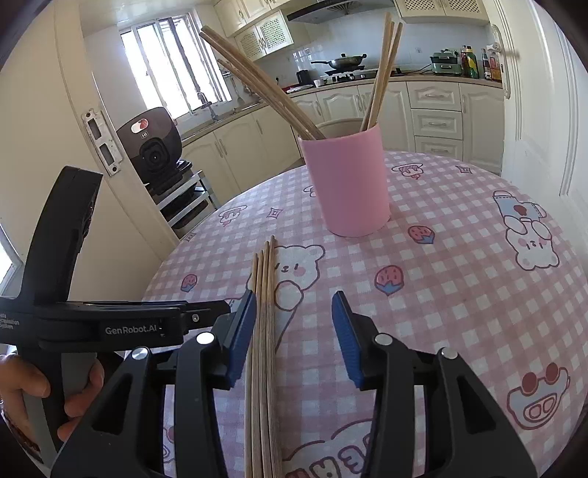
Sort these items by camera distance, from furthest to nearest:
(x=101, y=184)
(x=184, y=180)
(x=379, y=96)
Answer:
(x=184, y=180) → (x=101, y=184) → (x=379, y=96)

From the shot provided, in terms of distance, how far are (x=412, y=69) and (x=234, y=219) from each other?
2156mm

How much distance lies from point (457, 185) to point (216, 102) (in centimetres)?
243.5

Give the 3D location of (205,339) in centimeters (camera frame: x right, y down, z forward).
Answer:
(-3.3, 3.8, 7.5)

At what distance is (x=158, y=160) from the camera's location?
718 mm

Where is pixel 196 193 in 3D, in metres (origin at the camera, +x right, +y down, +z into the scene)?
(-0.424, -0.203, 0.921)

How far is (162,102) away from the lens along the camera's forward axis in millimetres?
1604

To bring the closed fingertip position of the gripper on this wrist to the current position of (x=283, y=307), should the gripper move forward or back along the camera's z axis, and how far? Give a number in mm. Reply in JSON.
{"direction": "forward", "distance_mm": 65}

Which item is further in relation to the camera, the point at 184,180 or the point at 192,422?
the point at 184,180

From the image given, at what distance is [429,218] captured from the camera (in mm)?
216

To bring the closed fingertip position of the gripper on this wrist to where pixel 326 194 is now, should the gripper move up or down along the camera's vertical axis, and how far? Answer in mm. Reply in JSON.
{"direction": "up", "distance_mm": 80}

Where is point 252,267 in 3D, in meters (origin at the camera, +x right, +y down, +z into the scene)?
(-0.045, 0.031, 0.247)

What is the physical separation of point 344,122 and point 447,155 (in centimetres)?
169.2

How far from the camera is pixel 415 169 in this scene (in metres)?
0.301

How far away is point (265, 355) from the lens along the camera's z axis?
15.8cm

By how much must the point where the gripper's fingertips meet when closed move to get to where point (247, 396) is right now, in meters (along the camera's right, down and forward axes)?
(-0.034, 0.078, 0.004)

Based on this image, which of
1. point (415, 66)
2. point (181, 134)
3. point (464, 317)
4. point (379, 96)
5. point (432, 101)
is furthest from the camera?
point (181, 134)

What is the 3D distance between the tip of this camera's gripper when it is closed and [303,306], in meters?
0.064

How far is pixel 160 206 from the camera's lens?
772mm

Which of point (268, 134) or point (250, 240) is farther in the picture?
point (268, 134)

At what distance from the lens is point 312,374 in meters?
0.140

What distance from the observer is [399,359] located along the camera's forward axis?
0.065 metres

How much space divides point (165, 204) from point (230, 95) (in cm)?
194.9

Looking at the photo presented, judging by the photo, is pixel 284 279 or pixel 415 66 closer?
pixel 284 279

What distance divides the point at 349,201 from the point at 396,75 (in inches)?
69.18

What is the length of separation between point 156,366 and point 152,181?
88.3 centimetres

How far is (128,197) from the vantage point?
334 millimetres
